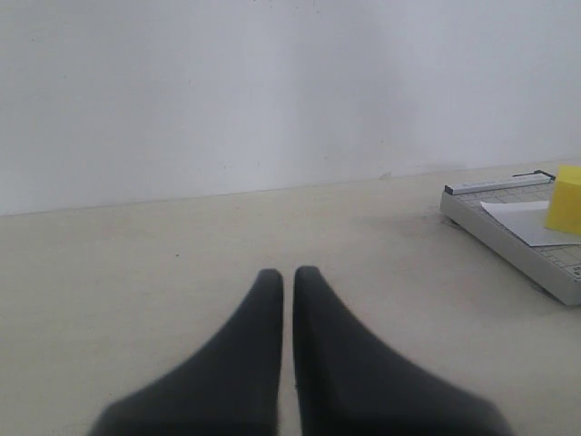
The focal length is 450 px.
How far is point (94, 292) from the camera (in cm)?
44.8
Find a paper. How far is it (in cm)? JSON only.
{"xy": [523, 218], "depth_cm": 51.8}
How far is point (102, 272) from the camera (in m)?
0.480
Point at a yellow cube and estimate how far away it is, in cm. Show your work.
Pixel: (564, 218)
Edges: (563, 166), (563, 231)
Size in pixels = 231 − 166 = 65 px
Actual size ≈ 7.6 cm
Depth = focal length × actual size / size in pixels = 450 × 7.6 / 65 = 52.6 cm
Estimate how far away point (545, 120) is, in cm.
76.9
